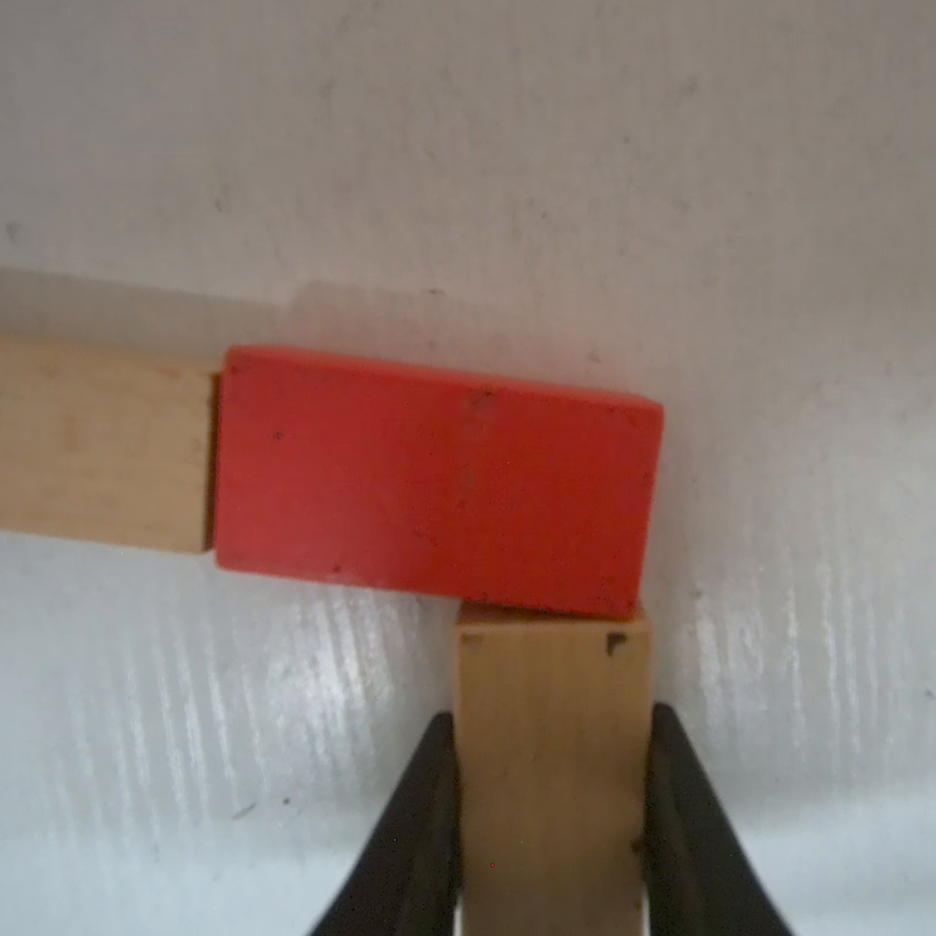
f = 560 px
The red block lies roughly 5.1 cm from the fingertips.
